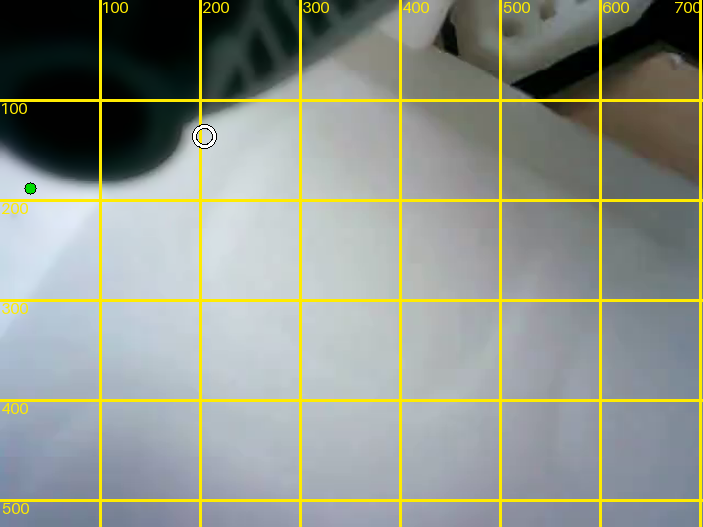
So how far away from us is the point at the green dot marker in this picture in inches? 7.5 inches
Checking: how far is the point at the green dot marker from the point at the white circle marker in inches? 2.8 inches
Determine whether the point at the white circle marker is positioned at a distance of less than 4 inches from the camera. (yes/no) No
